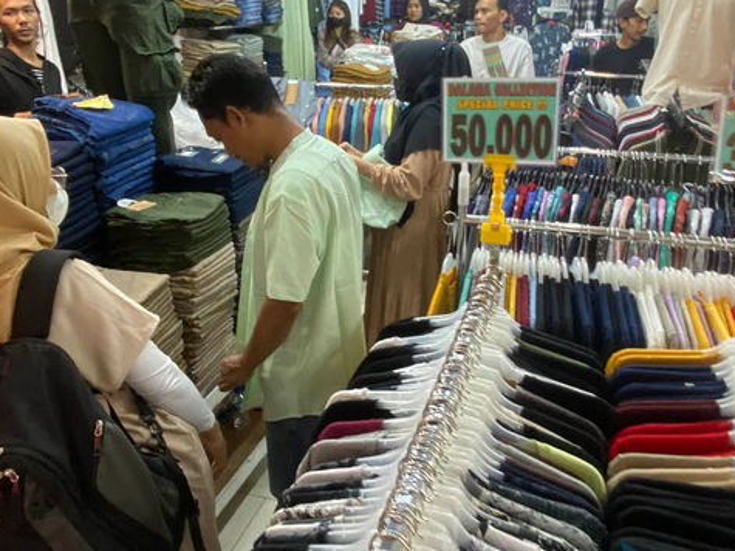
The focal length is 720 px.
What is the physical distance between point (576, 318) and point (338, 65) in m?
3.56

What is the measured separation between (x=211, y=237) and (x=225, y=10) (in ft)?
8.06

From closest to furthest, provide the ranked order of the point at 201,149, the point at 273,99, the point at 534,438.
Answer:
the point at 534,438, the point at 273,99, the point at 201,149

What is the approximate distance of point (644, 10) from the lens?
162 inches

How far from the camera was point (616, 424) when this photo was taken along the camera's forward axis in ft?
4.40

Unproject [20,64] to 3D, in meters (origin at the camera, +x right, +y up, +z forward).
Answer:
(-1.45, 0.89, 3.00)

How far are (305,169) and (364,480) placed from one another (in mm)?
955

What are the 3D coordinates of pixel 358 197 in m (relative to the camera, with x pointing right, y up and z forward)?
(-0.03, 0.23, 2.10)

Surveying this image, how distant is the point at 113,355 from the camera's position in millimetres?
1577

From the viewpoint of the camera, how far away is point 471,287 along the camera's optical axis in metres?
1.76

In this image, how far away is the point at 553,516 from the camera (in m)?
1.10

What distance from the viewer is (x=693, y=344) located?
1.64 m

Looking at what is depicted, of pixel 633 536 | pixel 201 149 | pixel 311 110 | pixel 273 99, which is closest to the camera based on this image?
pixel 633 536

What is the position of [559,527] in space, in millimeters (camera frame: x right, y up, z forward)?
(281, -365, 1059)

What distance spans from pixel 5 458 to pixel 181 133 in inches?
104

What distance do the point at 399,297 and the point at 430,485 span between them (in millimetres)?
1881

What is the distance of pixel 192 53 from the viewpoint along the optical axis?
4.70 meters

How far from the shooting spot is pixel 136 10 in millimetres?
3156

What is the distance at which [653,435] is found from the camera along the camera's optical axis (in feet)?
4.04

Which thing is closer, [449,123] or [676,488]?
[676,488]

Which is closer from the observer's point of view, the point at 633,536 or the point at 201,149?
the point at 633,536

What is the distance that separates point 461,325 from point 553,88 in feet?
1.91

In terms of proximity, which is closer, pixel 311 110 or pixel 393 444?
pixel 393 444
